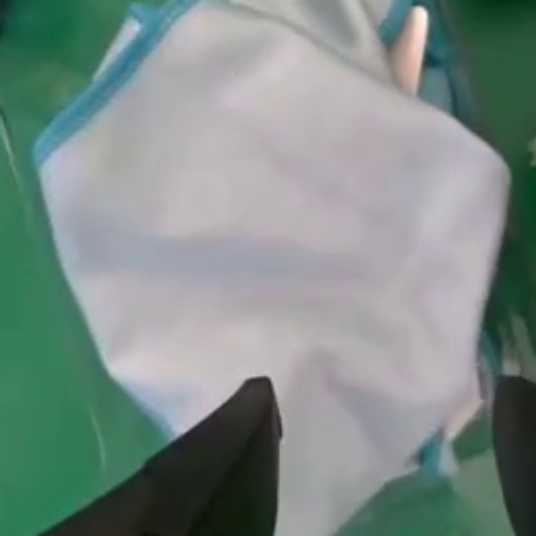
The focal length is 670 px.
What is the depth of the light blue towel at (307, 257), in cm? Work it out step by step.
True size ≈ 15.8 cm
Edges: (171, 0), (415, 461)
Size in pixels = sqrt((415 - 171)^2 + (461 - 0)^2) = 522 px
Depth = focal length * true size / size in pixels = 670 * 15.8 / 522 = 20.3 cm
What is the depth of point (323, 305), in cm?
20.2
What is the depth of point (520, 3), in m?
0.281
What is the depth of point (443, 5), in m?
0.287
